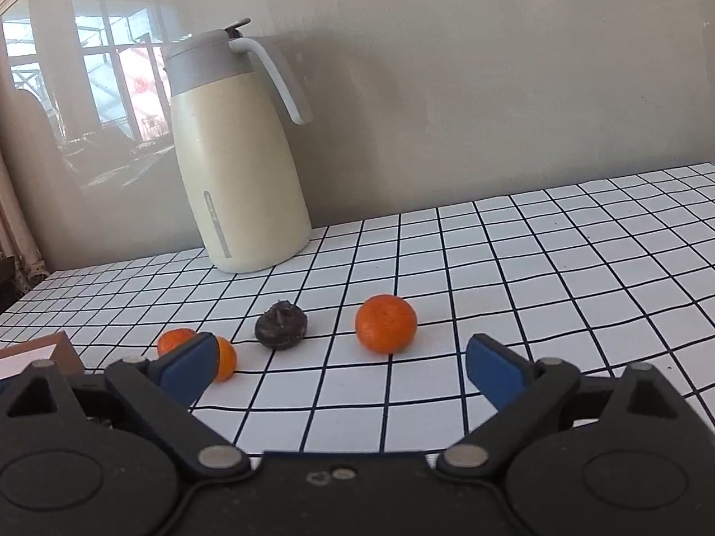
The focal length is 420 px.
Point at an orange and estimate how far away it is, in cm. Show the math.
Position in the image: (384, 319)
Opposite edges: (354, 324), (417, 324)
Size in the image = 417 - 354 = 63 px
Physical size ~ 4.3 cm
Distance from the camera = focal length * physical size / size in the image = 420 * 4.3 / 63 = 28.7 cm
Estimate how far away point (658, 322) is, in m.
0.229
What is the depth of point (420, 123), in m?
0.514
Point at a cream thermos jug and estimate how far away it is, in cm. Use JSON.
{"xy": [238, 170], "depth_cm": 43.5}
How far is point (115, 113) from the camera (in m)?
0.575
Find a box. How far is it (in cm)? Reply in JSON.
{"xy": [5, 362], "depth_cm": 32.1}
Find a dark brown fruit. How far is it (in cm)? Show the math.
Position in the image: (281, 327)
Opposite edges: (262, 343), (301, 310)
Size in the image = sqrt((301 - 262)**2 + (343 - 310)**2) = 51 px
Physical size ~ 4.1 cm
Distance from the camera = focal length * physical size / size in the image = 420 * 4.1 / 51 = 33.8 cm
